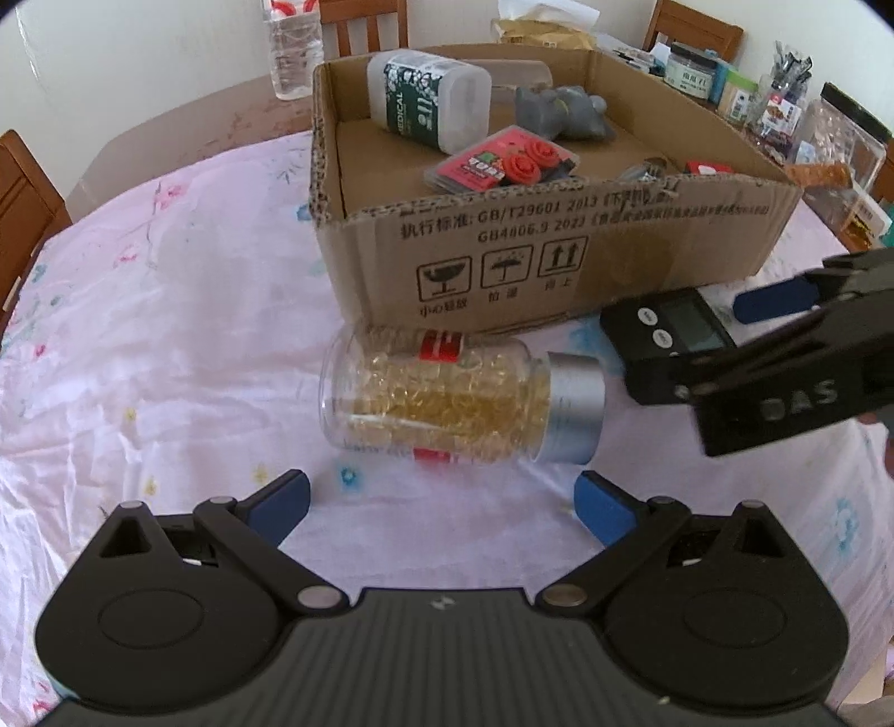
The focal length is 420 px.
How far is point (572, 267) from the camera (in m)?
0.16
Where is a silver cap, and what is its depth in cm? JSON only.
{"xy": [575, 415], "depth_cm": 12.2}
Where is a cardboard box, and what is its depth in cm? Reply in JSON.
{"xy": [408, 256], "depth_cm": 13.2}
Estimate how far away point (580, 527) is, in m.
0.14
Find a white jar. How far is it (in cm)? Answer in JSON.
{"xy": [429, 99], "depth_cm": 21.5}
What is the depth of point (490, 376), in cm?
12.8
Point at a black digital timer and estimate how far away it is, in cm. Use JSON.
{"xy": [656, 331], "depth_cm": 17.7}
